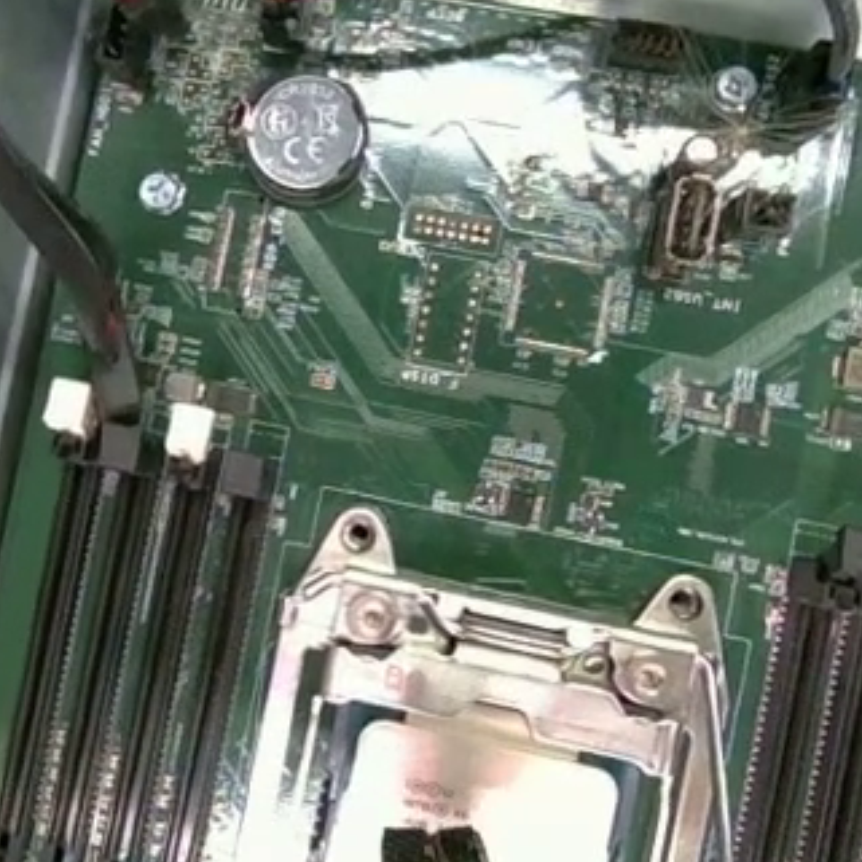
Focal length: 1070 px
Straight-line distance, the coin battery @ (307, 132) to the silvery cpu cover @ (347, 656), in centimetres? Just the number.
8.9
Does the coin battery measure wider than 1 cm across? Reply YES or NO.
YES
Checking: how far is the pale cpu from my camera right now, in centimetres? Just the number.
17.2
